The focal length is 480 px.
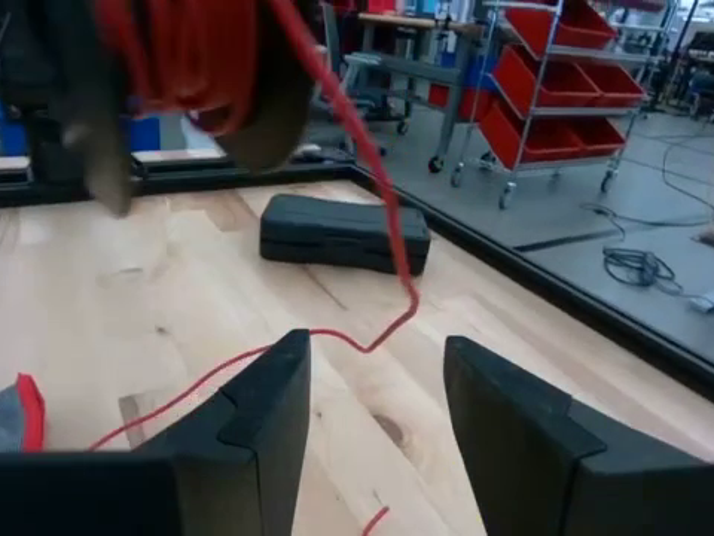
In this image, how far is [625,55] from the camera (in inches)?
119.43

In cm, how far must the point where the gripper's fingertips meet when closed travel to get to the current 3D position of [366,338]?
25.0

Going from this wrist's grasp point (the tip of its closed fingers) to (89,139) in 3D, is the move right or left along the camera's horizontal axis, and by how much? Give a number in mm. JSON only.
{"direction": "left", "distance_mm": 43}

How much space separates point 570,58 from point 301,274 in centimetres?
297.4

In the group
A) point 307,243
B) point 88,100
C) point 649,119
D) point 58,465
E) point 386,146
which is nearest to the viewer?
point 58,465

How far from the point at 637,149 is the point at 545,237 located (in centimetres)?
252.2

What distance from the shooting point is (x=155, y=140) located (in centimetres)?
171.1

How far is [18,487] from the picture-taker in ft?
0.110

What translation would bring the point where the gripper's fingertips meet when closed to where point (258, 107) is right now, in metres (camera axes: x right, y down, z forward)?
(-0.022, -0.045, -0.031)

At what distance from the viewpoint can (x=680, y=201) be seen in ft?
11.167

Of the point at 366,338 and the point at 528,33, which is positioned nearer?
the point at 366,338

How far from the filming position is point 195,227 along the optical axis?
0.489 m

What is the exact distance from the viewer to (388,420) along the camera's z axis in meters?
0.287

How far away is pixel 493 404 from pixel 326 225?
0.363 m

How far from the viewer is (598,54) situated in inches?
113.91

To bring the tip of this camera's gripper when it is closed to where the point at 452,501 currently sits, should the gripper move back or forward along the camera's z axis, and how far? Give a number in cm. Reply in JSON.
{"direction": "forward", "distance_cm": 13.4}

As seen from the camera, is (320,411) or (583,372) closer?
(320,411)

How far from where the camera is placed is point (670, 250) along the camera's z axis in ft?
8.780

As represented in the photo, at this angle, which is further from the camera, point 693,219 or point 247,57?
point 693,219

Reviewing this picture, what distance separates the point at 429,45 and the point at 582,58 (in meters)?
1.178

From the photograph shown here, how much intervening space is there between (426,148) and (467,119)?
0.788 meters

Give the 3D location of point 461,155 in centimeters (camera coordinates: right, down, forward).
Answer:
(71.1, -76.8, 332.7)

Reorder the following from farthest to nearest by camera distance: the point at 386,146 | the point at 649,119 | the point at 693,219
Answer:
1. the point at 649,119
2. the point at 386,146
3. the point at 693,219

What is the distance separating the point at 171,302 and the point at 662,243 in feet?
9.931

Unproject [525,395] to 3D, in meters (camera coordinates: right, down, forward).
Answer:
(0.026, 0.020, 0.077)

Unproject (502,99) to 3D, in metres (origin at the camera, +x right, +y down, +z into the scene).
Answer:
(0.887, -1.038, 2.997)

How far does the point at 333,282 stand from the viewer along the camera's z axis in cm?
42.6
